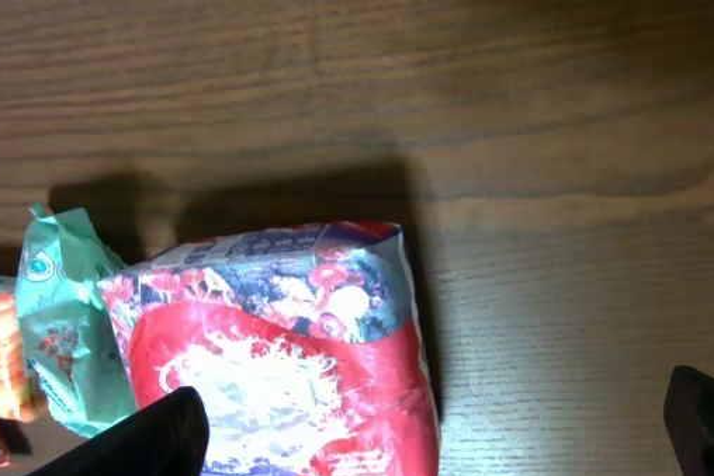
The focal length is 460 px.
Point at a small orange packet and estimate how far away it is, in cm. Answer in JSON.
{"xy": [10, 395], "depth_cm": 23.8}
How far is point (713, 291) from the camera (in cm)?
21.0
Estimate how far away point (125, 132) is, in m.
0.230
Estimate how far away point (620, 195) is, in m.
0.207
